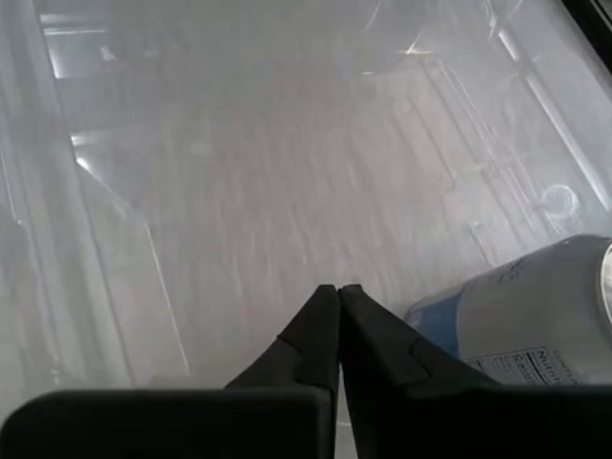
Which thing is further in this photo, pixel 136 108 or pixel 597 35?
pixel 597 35

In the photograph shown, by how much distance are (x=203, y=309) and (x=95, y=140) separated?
0.111 meters

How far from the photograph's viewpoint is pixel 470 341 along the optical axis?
0.551 feet

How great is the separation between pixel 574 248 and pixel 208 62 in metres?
0.232

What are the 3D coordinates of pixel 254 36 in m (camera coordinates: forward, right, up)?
(0.290, -0.036, 0.135)

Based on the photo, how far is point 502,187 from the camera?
311 millimetres

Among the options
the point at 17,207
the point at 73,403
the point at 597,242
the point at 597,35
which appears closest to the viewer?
the point at 73,403

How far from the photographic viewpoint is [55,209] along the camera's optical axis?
20.8 cm

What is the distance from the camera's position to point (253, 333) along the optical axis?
0.709ft

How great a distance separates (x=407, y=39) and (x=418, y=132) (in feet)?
0.302

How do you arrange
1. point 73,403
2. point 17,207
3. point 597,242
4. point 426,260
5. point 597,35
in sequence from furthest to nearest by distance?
point 597,35 → point 426,260 → point 17,207 → point 597,242 → point 73,403

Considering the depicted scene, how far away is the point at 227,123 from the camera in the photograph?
10.14 inches

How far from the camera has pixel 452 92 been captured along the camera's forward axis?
1.092 ft

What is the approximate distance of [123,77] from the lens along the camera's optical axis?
0.811 feet

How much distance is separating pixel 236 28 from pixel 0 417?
0.854 ft

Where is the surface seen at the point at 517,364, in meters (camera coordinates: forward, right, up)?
(0.146, 0.074, -0.048)

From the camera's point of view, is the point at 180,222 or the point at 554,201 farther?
the point at 554,201

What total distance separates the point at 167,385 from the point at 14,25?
223 mm

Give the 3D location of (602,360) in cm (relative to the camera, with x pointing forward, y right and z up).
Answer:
(12.3, 8.8, -3.9)

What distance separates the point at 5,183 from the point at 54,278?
0.056 metres

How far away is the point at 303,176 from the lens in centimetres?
26.0

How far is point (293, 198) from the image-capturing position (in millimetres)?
252

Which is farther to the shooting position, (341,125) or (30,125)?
(341,125)
